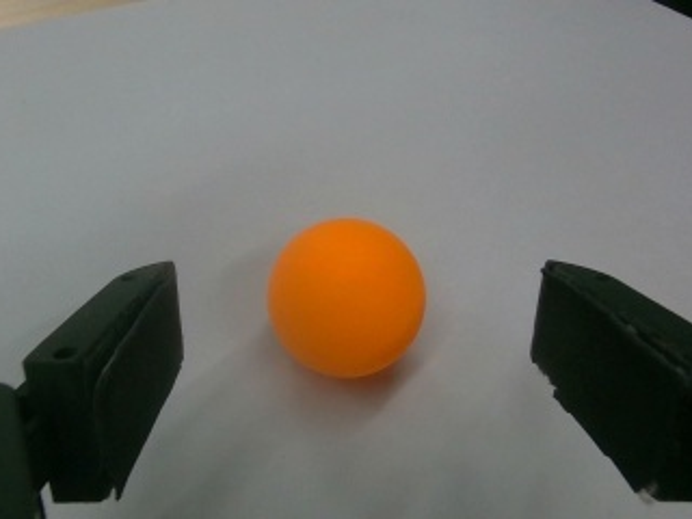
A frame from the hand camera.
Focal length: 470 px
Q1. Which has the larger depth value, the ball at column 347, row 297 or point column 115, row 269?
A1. point column 115, row 269

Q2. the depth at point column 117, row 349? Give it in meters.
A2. 0.067 meters

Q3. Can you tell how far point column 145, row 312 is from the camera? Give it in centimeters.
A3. 7.6 centimeters

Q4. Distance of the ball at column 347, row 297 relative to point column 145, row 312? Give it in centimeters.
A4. 4.4 centimeters

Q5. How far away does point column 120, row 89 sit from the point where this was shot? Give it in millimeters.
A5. 186 millimeters

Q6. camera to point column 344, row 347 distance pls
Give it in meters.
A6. 0.109 meters

